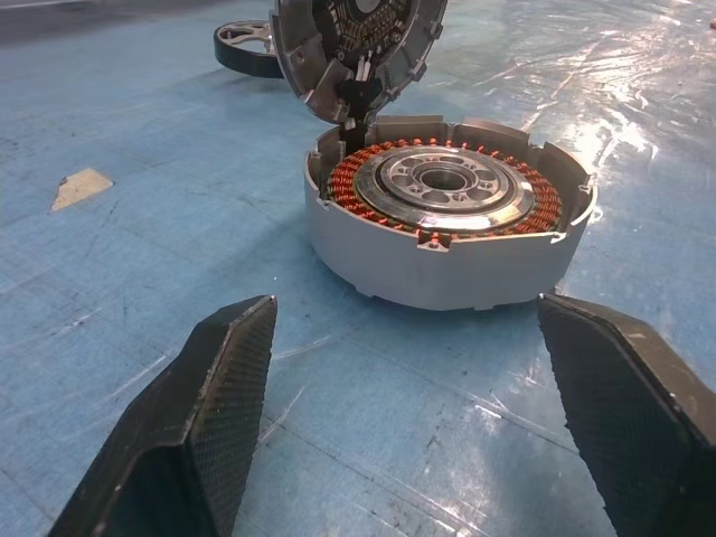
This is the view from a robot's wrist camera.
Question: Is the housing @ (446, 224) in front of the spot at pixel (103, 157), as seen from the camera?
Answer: yes

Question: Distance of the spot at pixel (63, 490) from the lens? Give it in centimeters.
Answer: 10.1

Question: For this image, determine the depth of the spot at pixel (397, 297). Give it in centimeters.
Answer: 12.6

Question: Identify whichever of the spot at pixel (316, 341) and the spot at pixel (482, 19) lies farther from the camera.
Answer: spot at pixel (482, 19)

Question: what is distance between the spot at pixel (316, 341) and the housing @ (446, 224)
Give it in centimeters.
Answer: 5.2

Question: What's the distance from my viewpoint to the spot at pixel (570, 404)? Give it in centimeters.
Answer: 8.9

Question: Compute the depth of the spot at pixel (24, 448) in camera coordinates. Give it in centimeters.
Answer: 10.9

